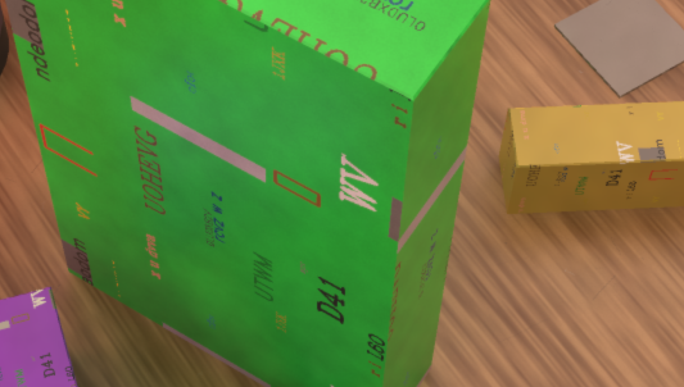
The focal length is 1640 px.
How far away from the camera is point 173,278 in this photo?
765 mm

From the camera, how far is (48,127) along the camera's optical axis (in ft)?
2.356

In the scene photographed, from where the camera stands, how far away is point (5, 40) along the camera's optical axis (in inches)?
35.45

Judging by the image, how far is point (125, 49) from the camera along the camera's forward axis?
626 millimetres

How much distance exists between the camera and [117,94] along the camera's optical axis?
658mm

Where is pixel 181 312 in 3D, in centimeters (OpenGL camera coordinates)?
(-7.8, -5.7, -79.0)

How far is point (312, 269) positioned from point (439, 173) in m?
0.082

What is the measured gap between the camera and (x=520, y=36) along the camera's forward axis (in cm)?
92.5

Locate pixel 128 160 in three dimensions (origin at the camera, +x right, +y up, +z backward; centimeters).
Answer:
(-9.1, 1.4, -69.8)

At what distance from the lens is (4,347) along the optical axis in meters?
0.734

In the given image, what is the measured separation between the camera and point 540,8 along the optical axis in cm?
93.6
